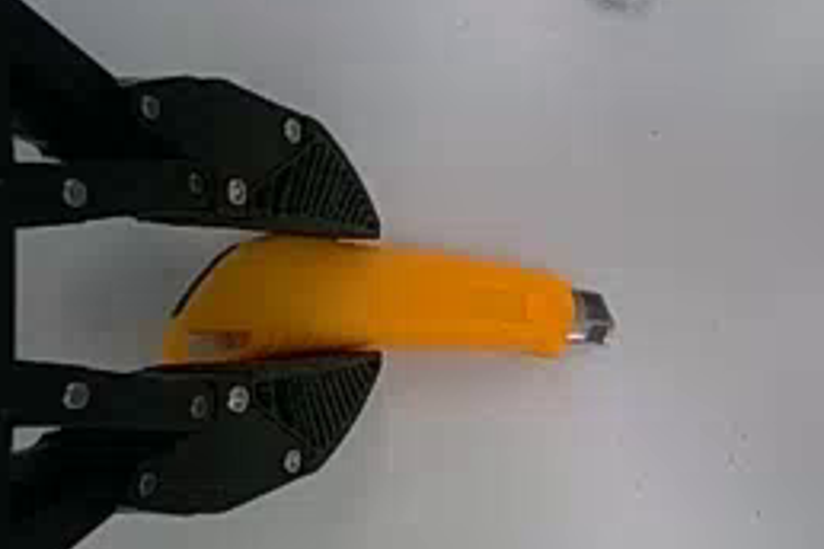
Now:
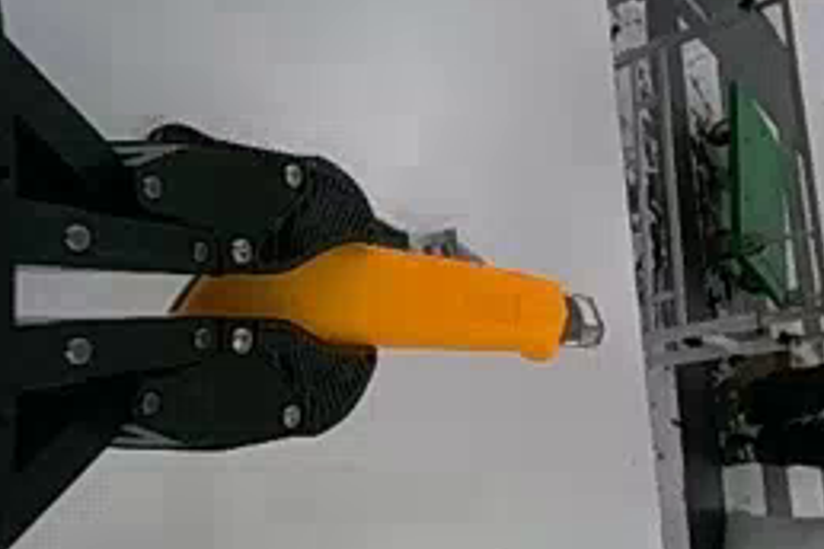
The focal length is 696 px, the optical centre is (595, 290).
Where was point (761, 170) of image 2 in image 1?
out of view
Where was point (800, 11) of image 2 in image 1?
out of view
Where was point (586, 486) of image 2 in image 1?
[816, 203]
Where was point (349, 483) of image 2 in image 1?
[543, 207]
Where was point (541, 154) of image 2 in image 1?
out of view
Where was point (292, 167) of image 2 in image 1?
moved
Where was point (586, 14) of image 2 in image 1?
out of view
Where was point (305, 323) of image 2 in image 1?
moved
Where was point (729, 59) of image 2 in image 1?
out of view
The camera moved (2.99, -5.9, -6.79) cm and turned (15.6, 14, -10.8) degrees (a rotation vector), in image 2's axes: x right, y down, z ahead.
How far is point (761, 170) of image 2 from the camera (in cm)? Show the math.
In image 1: out of view, so can't triangulate
Estimated depth ≈ 291.6 cm
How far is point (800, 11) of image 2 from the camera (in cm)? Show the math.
In image 1: out of view, so can't triangulate
Estimated depth ≈ 149.4 cm
